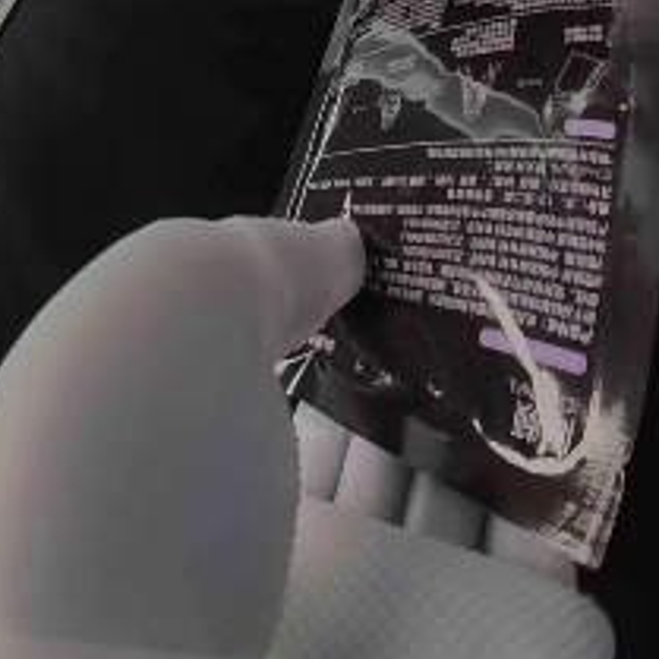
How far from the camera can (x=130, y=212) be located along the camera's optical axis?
2.258ft

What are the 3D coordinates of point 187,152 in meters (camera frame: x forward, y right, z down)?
(0.694, -0.244, -0.250)

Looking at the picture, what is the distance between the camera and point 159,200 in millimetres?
683

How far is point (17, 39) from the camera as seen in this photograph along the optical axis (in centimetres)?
86.1

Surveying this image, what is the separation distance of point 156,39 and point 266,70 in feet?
0.93

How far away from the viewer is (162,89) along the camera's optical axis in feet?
2.41

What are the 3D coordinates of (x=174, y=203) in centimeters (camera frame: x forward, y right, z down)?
(67.8, -25.9, -17.2)

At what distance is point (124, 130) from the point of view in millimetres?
729

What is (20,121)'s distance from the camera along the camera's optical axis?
788 mm

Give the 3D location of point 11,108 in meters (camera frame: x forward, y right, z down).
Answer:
(0.806, -0.778, -0.443)

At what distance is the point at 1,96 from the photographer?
0.82 metres

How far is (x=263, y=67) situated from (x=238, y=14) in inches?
5.61

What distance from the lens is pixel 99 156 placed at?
0.73 m

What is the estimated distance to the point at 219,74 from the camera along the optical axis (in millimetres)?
722
